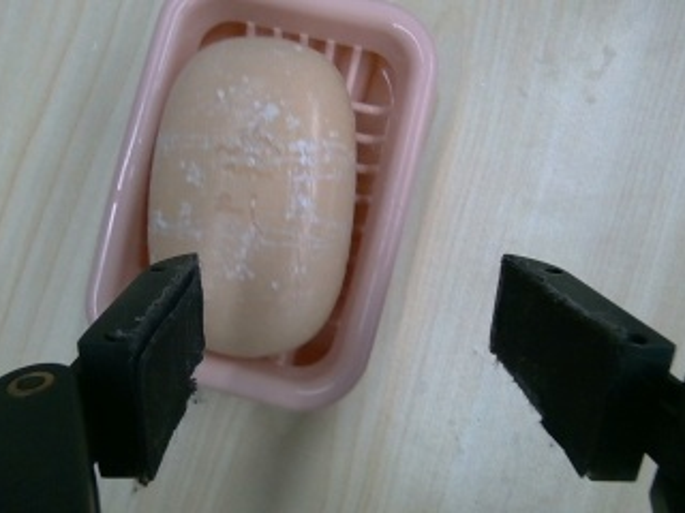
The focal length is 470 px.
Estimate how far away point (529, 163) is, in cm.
16.4
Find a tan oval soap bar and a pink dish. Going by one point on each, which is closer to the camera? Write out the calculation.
Tan oval soap bar: at (253, 174), depth ≈ 12.3 cm
Pink dish: at (373, 39), depth ≈ 14.3 cm
Comparison: 12.3 < 14.3
Closer: tan oval soap bar
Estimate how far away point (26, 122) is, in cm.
17.3
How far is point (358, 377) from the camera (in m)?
0.132
